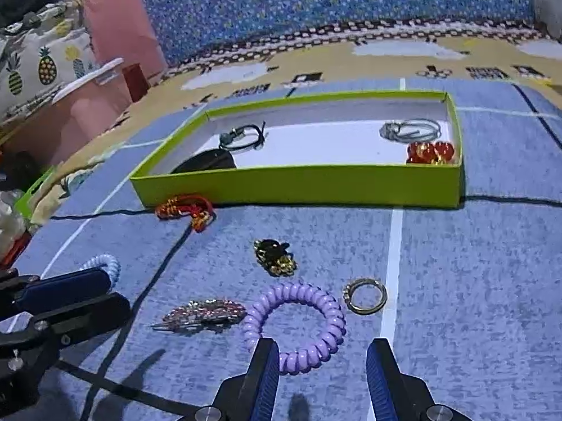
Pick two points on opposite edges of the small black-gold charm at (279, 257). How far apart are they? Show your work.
Physical span ≈ 2.2 cm
Opposite edges: (257, 259), (293, 256)
Apparent span = sqrt((293 - 257)^2 + (259 - 256)^2) = 36 px
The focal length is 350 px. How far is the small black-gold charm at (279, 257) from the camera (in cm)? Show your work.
Depth = focal length * physical span / apparent span = 350 * 2.2 / 36 = 21.4 cm
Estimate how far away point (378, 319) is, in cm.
17.0
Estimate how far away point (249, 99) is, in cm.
47.0
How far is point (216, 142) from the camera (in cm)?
37.1
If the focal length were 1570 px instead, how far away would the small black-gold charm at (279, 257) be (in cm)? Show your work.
Depth = focal length * physical span / apparent span = 1570 * 2.2 / 36 = 95.9 cm
